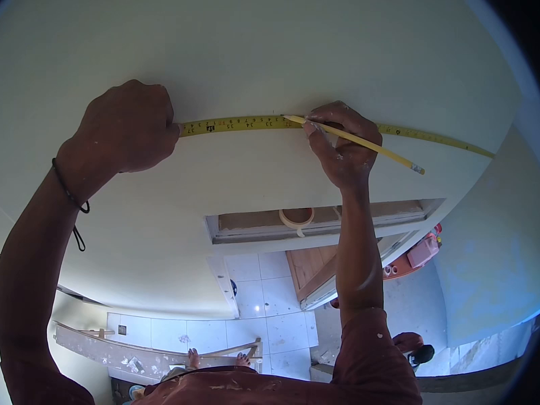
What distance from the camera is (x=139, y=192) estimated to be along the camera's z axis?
380mm

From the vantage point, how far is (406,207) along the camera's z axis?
65.4 centimetres

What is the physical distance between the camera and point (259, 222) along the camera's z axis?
560 millimetres

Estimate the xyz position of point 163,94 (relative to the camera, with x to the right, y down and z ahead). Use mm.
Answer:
(-97, -104, 159)

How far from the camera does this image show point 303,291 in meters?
2.382

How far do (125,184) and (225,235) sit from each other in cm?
28.1

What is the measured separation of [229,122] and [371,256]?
29.4cm

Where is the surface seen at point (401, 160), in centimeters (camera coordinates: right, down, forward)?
(14.6, -4.6, 19.1)

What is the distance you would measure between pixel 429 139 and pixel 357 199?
0.787ft

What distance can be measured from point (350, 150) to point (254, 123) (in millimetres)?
125

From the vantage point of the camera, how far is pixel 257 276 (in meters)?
2.698

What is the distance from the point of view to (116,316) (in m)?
2.123

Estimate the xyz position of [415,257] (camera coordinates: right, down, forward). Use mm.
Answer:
(1838, 657, 2053)

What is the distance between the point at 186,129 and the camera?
9.36 inches

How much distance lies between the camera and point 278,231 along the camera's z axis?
55.2 cm

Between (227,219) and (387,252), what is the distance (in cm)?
86.7

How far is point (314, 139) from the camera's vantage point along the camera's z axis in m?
0.224
